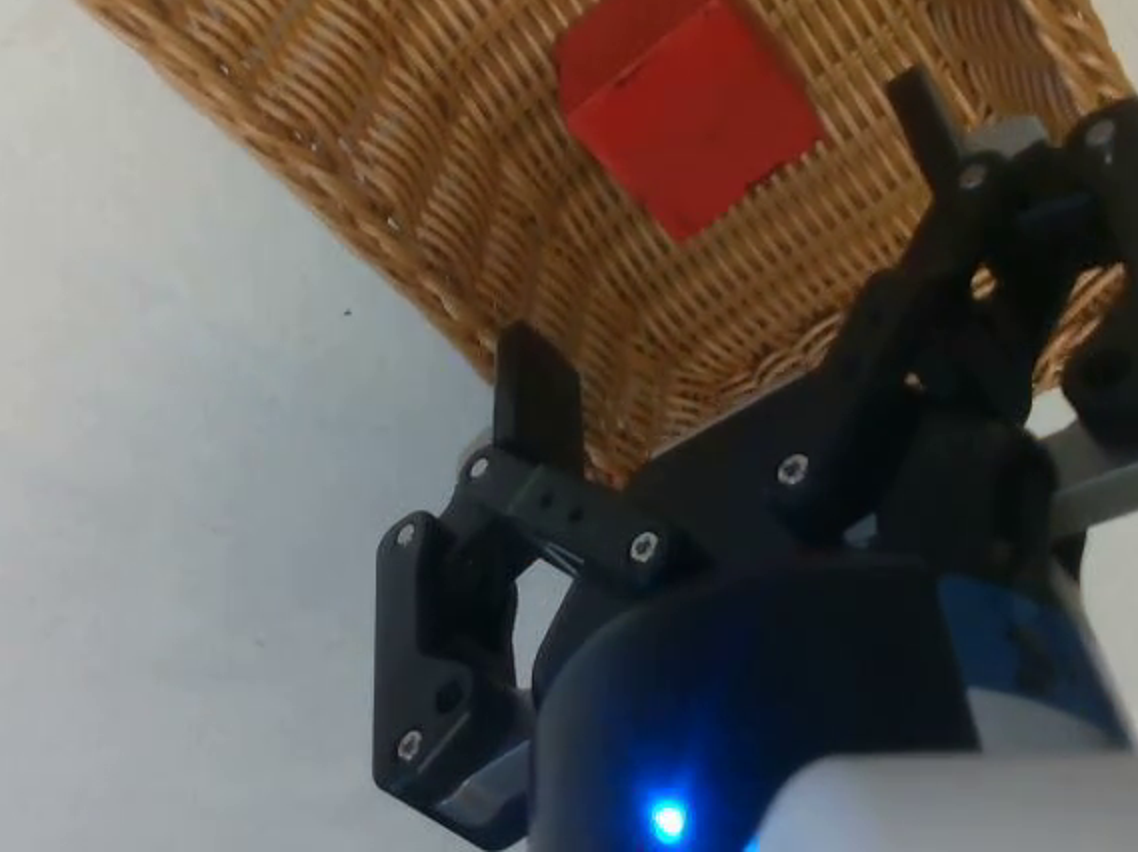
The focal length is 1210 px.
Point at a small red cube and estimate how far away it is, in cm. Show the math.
Pixel: (681, 93)
Opposite edges: (598, 159), (762, 28)
Apparent span = √((762 − 598)² + (159 − 28)²) = 210 px
Physical span ≈ 5.2 cm
Distance from the camera = focal length × physical span / apparent span = 1210 × 5.2 / 210 = 30.0 cm
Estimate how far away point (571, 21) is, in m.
0.347
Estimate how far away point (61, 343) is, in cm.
42.3
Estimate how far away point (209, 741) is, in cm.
56.8
